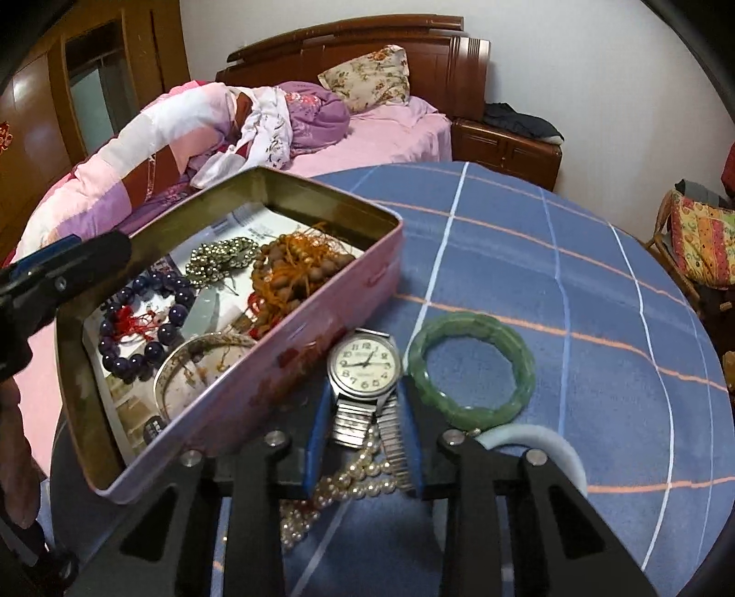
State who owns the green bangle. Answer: Can't tell from the photo
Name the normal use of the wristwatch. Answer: Telling the time
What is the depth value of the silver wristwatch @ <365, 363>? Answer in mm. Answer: 124 mm.
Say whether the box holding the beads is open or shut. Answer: Open
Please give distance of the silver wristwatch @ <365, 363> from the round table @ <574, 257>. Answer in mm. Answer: 193 mm.
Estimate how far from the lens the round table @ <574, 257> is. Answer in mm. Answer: 177 mm.
